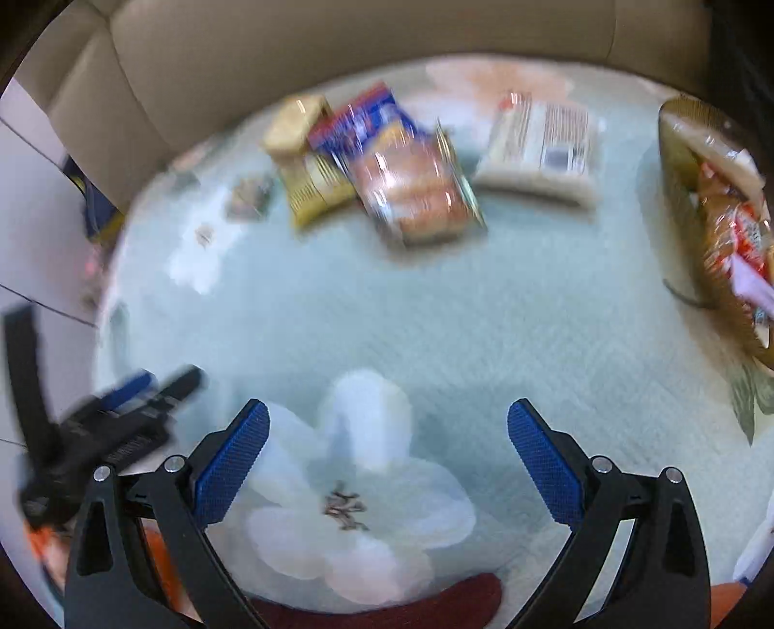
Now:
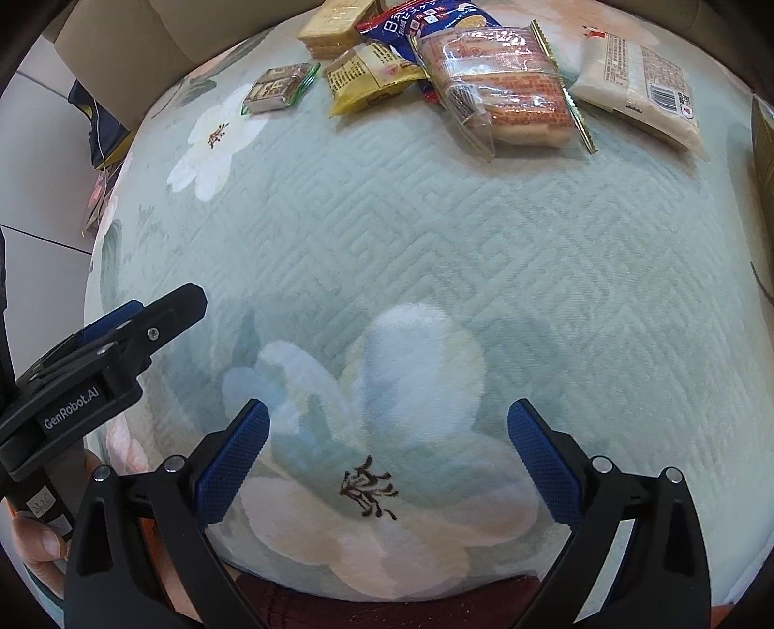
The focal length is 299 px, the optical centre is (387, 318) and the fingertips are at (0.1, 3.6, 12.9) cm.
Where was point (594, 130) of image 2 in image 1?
[493, 207]
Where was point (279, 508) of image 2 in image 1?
[276, 533]
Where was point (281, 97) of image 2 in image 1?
[254, 208]
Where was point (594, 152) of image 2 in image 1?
[489, 231]
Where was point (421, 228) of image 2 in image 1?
[360, 314]
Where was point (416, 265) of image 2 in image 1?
[359, 343]
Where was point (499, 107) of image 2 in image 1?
[406, 218]
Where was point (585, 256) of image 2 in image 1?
[483, 319]
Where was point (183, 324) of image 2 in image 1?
[191, 394]
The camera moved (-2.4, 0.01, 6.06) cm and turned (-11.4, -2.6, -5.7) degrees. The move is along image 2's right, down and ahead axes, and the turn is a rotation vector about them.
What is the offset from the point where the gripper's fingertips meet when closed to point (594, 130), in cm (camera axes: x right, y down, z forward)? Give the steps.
Same point in image 1: (493, 207)
Lens distortion: too large to triangulate
Depth by eye: about 11.9 cm
Right of the camera: about 12.3 cm
Down from the camera: about -11.2 cm
Offset = (right, down, depth) - fingertips = (12.3, -11.2, 11.9) - (0.1, 3.6, 12.9) = (12.2, -14.8, -1.0) cm
Between the fingers? no
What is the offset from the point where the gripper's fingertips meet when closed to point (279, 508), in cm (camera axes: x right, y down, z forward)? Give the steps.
Same point in image 1: (276, 533)
Lens distortion: too large to triangulate
Depth by eye: about 15.6 cm
Right of the camera: about -7.0 cm
Down from the camera: about 12.3 cm
Offset = (right, down, depth) - fingertips = (-7.0, 12.3, 15.6) - (0.1, 3.6, 12.9) = (-7.1, 8.7, 2.7) cm
Between the fingers? no
